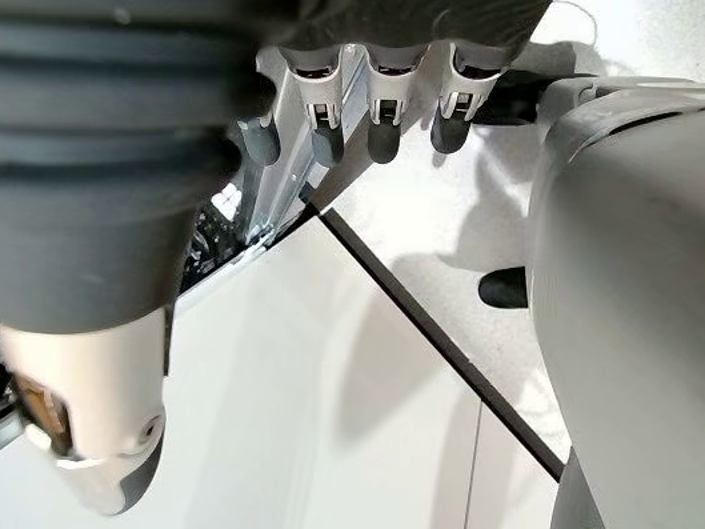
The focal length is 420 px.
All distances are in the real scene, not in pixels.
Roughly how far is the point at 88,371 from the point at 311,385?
0.36 m

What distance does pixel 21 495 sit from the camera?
0.700ft

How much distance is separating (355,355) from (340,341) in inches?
0.92

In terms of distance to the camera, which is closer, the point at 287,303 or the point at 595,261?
the point at 595,261

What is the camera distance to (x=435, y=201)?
66.0 centimetres

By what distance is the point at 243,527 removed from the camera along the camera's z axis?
0.915ft

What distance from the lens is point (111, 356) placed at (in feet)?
0.21

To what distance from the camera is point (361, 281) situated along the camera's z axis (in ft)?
2.02

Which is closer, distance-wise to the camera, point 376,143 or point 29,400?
point 29,400

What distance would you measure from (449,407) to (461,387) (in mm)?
60

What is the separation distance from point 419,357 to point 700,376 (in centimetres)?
52.2

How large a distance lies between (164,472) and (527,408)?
662 millimetres

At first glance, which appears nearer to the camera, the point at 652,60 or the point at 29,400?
the point at 29,400

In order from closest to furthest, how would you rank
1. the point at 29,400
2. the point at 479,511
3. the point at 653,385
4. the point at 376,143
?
the point at 29,400
the point at 653,385
the point at 376,143
the point at 479,511

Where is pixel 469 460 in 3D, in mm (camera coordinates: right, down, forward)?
(141, 237, 514)

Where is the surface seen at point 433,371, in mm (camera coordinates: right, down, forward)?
(113, 149, 593)

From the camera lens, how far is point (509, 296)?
0.67 metres

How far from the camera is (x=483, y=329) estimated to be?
0.72 metres

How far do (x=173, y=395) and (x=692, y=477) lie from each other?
31.0cm

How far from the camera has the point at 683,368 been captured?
8.3 centimetres

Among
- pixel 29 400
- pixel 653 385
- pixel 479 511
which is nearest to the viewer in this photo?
pixel 29 400

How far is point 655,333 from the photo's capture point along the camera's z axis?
0.09 meters

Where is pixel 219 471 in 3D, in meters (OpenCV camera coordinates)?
(-0.096, 0.149, 0.294)
